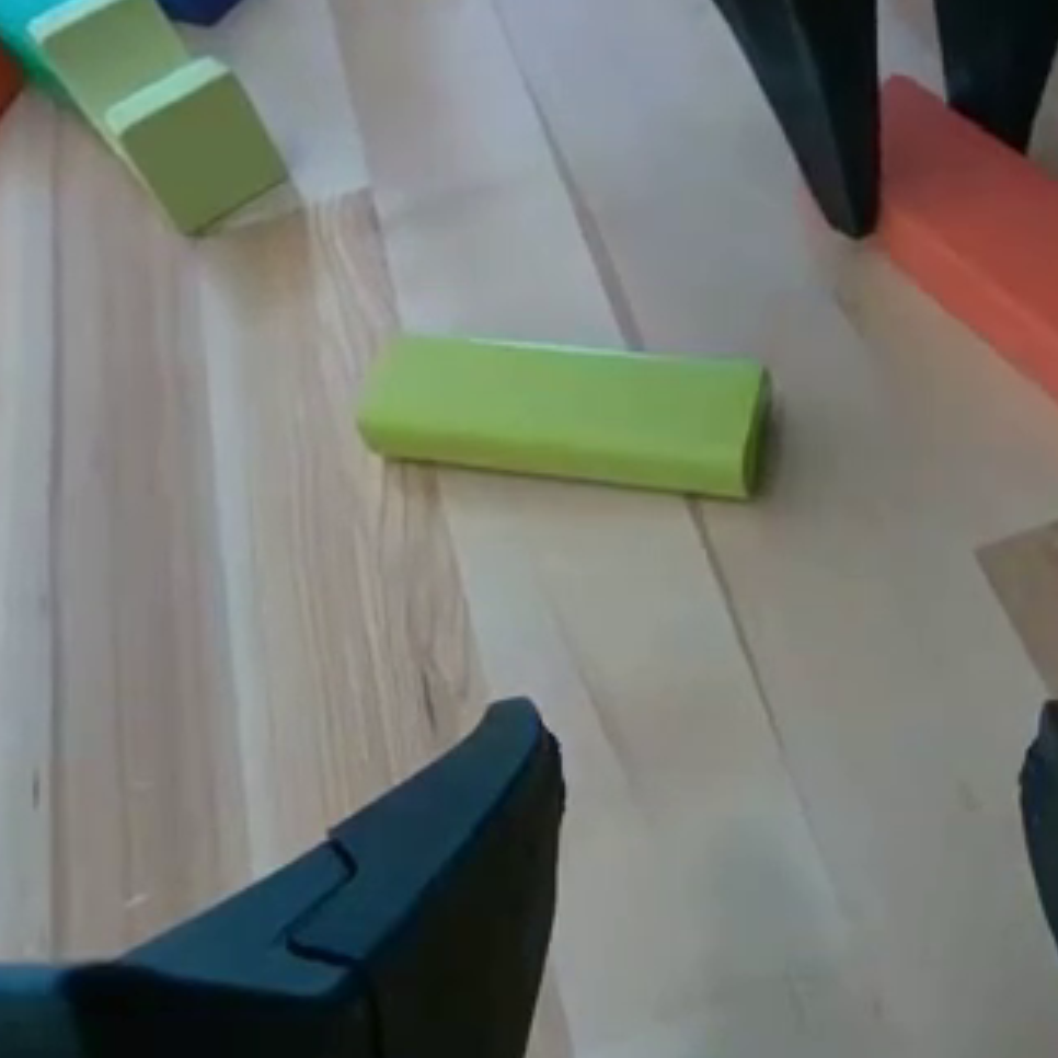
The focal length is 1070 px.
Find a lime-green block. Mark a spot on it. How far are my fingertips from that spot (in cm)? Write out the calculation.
Where the fingertips would meet: at (789, 758), depth ~ 11.0 cm
Lime-green block: at (632, 418), depth ~ 19.2 cm
Forward = object depth - fingertip depth = 19.2 - 11.0 = 8.2 cm
Right of the fingertips ~ -2.1 cm
Down from the fingertips ~ -4.7 cm
Distance = sqrt(forward**2 + right**2 + down**2) = sqrt(8.2**2 + (-2.1)**2 + (-4.7)**2) = 9.7 cm
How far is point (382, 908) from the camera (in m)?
0.064
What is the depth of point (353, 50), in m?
0.284
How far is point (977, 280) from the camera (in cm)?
19.9
